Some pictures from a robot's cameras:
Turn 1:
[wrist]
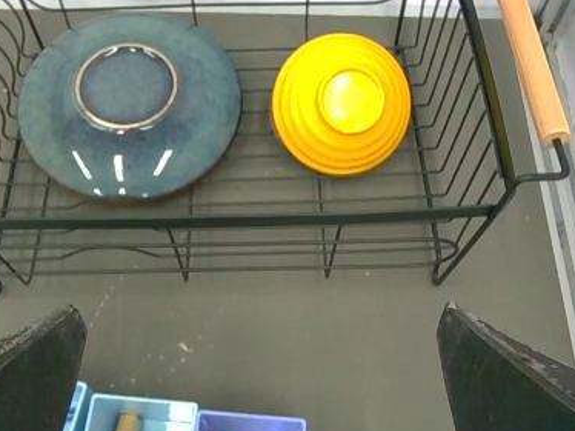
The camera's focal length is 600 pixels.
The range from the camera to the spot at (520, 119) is 62.4 cm.
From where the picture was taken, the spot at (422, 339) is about 50.6 cm away.
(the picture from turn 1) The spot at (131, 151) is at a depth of 53.4 cm.
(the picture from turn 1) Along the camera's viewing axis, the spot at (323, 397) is 48.2 cm out.
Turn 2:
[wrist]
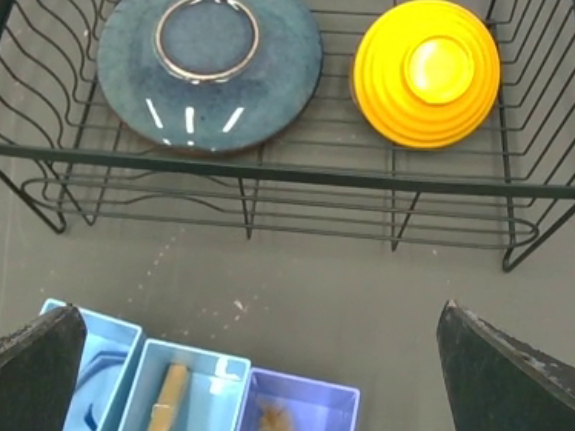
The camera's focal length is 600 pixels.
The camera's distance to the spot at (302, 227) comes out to 52.8 cm.
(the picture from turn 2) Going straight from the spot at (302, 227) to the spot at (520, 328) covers 19.7 cm.
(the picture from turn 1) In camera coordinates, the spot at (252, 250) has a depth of 54.5 cm.
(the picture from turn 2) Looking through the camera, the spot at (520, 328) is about 48.4 cm away.
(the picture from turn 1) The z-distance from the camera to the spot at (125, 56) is 56.8 cm.
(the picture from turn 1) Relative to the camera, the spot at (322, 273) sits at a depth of 53.5 cm.
